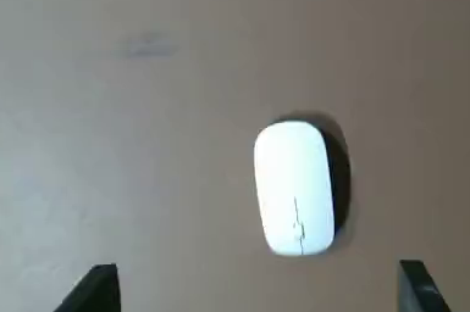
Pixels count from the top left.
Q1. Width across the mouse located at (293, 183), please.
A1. 59 millimetres.

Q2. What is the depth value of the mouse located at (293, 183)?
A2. 369 millimetres.

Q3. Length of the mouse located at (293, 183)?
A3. 112 millimetres.

